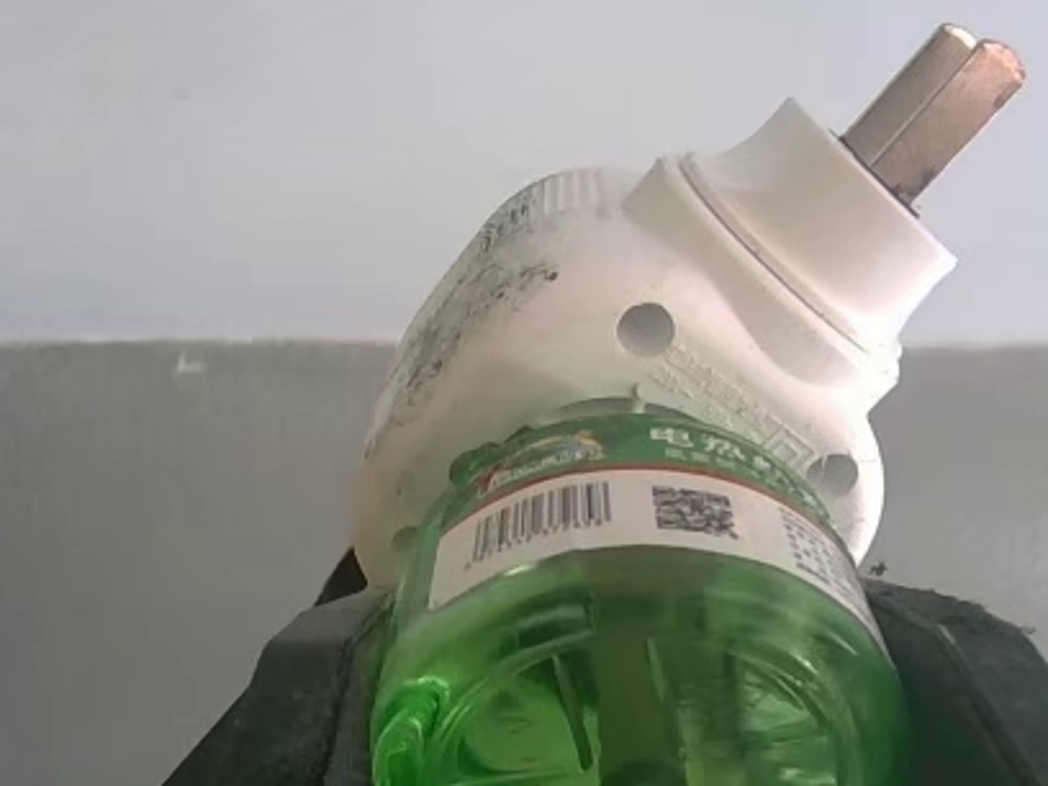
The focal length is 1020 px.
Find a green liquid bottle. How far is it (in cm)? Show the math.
Location: (638, 712)
Edges: (381, 683), (897, 683)
Size in the image = 897 - 381 = 516 px
Real size ≈ 4.0 cm
Depth = focal length × real size / size in the image = 1020 × 4.0 / 516 = 7.9 cm
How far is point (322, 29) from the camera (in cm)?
32.4
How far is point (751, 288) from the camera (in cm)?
9.4
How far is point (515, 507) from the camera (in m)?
0.08
